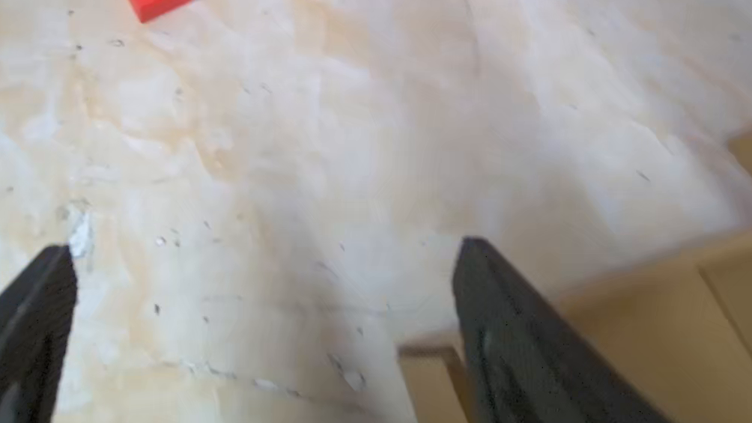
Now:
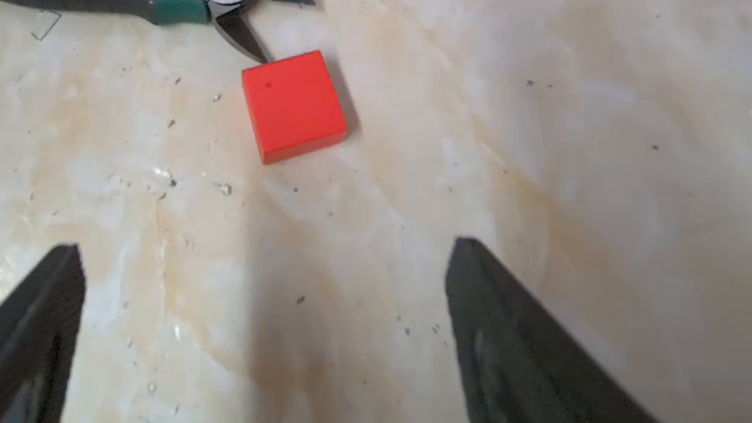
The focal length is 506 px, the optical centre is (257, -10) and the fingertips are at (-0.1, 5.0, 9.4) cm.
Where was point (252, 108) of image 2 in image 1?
out of view
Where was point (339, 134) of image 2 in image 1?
out of view
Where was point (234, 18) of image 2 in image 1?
out of view
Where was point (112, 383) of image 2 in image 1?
[60, 164]
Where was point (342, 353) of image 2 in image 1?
[209, 111]
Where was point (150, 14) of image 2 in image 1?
out of view
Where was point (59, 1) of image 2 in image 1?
out of view
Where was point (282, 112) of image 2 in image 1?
out of view
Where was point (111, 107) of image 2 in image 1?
[21, 12]
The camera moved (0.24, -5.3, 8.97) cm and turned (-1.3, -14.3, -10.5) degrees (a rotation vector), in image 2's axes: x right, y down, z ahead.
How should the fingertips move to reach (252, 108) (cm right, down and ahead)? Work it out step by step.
Match in image 1: out of view, so can't triangulate
Estimated depth ~ 17.5 cm
Right of the camera ~ -0.2 cm
Down from the camera ~ 3.8 cm
Offset = (right, down, depth) - fingertips = (-0.2, 3.8, 17.5) - (-0.1, 5.0, 9.4) = (-0.1, -1.2, 8.1) cm
Would closing now pinch that exact spot? no
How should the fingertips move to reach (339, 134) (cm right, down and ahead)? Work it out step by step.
Match in image 1: out of view, so can't triangulate
Estimated depth ~ 17.2 cm
Right of the camera ~ 2.8 cm
Down from the camera ~ 4.6 cm
Offset = (right, down, depth) - fingertips = (2.8, 4.6, 17.2) - (-0.1, 5.0, 9.4) = (2.9, -0.4, 7.8) cm
Would closing now pinch that exact spot? no
